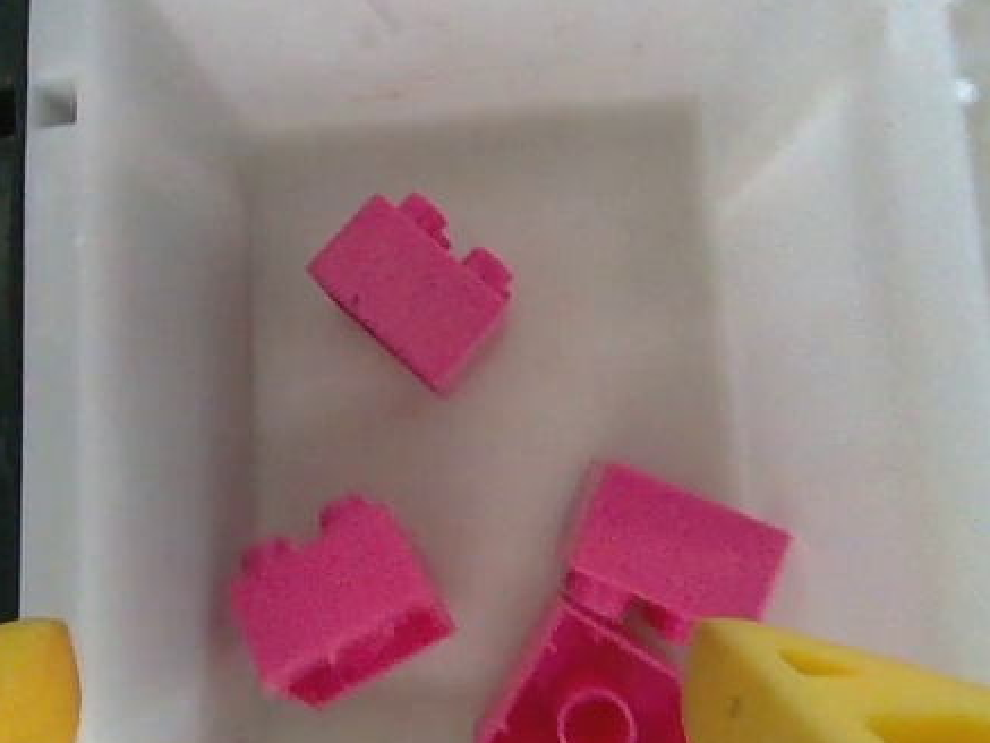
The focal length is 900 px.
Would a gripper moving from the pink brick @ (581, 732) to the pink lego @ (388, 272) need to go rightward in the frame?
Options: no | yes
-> no
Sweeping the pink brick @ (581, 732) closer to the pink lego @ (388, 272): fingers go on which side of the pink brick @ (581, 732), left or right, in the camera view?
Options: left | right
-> right
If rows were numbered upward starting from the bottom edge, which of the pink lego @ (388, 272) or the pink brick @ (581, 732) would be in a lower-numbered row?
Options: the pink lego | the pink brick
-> the pink brick
